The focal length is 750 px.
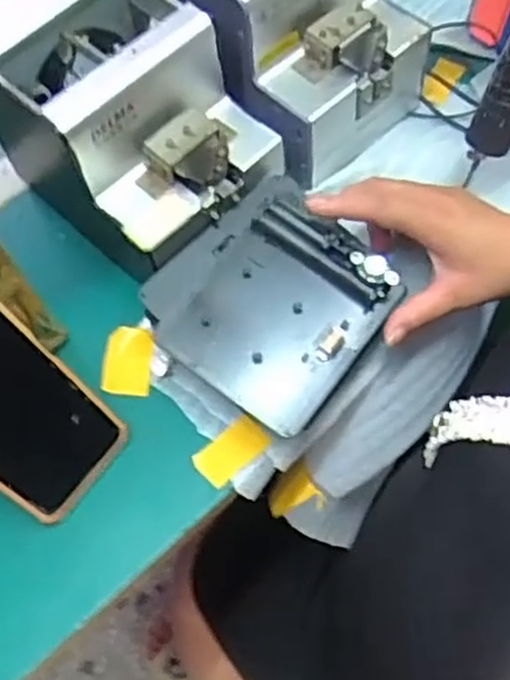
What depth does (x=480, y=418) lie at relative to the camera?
33.7 cm

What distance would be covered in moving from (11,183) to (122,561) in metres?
0.321

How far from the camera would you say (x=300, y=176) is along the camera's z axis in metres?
0.561

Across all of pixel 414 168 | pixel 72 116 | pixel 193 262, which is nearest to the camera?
pixel 72 116

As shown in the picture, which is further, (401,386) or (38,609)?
(401,386)

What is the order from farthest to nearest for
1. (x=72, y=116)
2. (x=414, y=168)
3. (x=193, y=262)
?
(x=414, y=168) → (x=193, y=262) → (x=72, y=116)

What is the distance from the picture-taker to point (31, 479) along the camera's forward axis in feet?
1.696

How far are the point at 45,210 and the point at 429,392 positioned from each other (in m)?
0.328

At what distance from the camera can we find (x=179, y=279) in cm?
49.3

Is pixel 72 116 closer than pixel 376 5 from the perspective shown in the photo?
Yes

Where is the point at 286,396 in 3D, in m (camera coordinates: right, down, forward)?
(0.020, 0.036, 0.475)

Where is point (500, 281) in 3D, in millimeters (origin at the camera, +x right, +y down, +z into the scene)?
(160, -38, 483)

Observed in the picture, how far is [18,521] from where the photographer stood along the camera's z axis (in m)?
0.486

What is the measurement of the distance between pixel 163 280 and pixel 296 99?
0.510ft

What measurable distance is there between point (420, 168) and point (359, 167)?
47mm

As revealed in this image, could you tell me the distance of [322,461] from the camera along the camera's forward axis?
53.6 centimetres

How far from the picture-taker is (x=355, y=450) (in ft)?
1.737

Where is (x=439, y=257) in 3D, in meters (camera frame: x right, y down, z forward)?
(0.120, -0.054, 0.484)

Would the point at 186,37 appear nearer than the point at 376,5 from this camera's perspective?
Yes

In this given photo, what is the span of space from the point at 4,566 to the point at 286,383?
213 mm

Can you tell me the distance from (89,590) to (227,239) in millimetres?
241

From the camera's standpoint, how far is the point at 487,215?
491mm

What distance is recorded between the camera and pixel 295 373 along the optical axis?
0.472 metres
